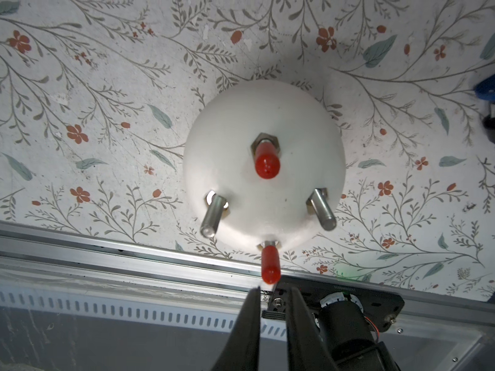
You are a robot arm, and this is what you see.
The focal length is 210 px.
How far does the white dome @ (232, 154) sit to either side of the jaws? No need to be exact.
0.02 m to the left to line up with the white dome @ (232, 154).

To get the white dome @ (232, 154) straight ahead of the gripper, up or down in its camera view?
In the picture, up.

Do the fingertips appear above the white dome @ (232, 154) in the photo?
No.

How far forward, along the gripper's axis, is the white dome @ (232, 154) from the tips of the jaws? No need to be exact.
Approximately 0.04 m.

